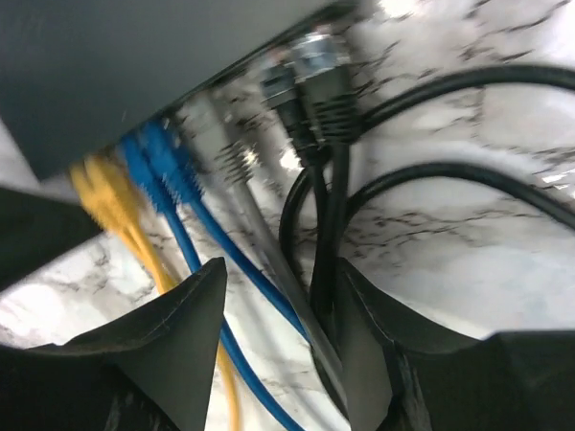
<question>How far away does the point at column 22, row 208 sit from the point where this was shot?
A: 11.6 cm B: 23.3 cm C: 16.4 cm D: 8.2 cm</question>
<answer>C: 16.4 cm</answer>
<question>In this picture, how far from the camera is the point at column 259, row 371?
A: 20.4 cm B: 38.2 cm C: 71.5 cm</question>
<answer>A: 20.4 cm</answer>
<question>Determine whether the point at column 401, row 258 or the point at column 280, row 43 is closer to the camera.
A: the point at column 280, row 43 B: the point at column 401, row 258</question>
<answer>A: the point at column 280, row 43</answer>
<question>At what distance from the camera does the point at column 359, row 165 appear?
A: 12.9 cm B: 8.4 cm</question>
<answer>A: 12.9 cm</answer>
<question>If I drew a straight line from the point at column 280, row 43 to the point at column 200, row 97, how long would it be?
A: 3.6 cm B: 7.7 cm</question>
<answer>A: 3.6 cm</answer>
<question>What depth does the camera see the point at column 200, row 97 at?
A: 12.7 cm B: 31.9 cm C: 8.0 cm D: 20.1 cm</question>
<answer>A: 12.7 cm</answer>
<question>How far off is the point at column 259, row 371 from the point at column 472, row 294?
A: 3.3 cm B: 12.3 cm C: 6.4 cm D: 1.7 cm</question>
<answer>B: 12.3 cm</answer>
